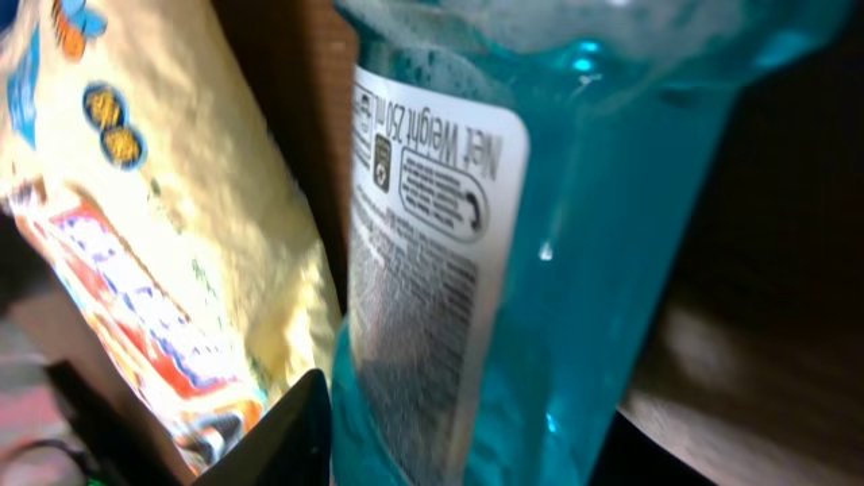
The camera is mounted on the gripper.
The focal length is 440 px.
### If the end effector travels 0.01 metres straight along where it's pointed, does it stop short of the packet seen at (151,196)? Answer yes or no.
yes

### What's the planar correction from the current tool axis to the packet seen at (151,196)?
left 0.068 metres; up 0.036 metres

